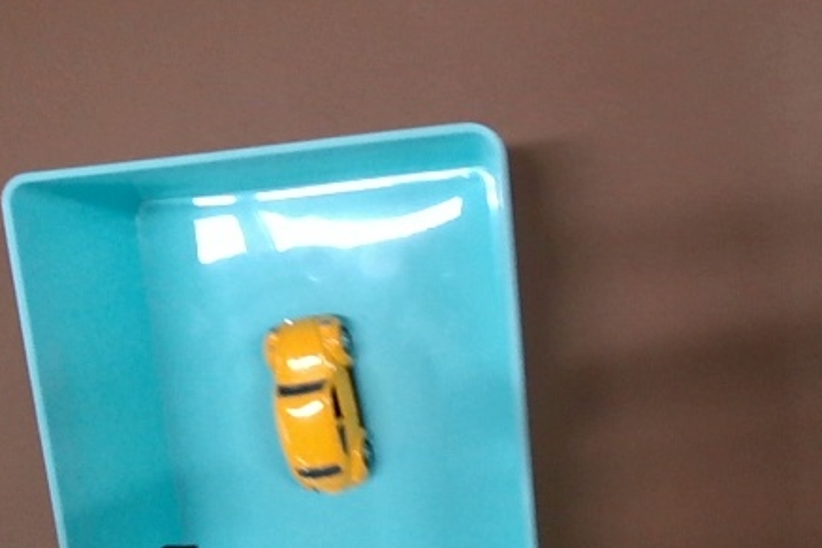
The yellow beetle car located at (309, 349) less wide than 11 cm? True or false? True
